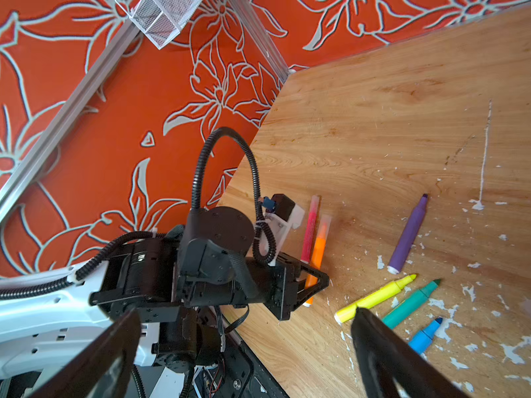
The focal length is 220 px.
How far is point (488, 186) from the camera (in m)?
0.30
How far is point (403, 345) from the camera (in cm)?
7.4
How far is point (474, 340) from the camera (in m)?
0.25
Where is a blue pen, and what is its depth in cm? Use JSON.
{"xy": [421, 342], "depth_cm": 26.6}
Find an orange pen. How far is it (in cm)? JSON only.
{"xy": [326, 220], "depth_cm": 43.2}
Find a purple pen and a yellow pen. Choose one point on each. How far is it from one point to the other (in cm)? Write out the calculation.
Purple pen: at (401, 252), depth ≈ 31.8 cm
Yellow pen: at (394, 286), depth ≈ 30.5 cm
Gap in the image plane ≈ 4.5 cm
Depth gap = 31.8 - 30.5 = 1.3 cm
Total distance = sqrt(gap in the image plane^2 + depth gap^2) = sqrt(4.5^2 + 1.3^2) = 4.7 cm
